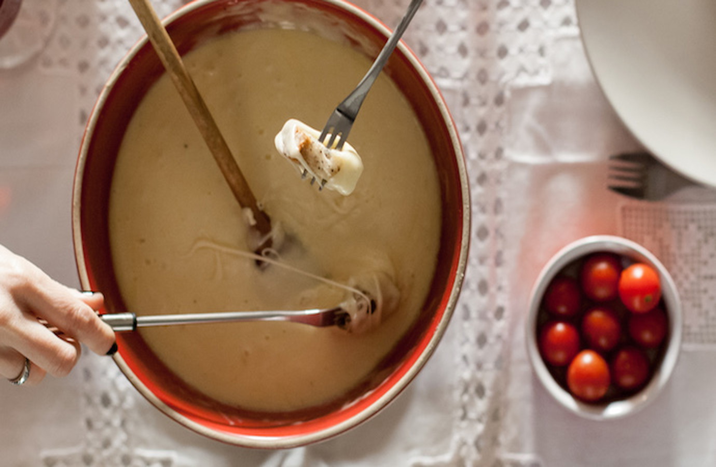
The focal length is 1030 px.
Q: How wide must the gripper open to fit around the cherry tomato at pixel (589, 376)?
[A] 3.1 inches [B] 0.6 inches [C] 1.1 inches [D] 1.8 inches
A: C
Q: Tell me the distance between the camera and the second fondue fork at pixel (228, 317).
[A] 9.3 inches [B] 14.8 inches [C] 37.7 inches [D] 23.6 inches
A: D
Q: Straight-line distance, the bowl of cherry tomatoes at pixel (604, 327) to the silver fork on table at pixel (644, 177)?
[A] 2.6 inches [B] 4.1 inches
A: B
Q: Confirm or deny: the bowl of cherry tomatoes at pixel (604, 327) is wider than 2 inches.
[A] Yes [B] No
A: A
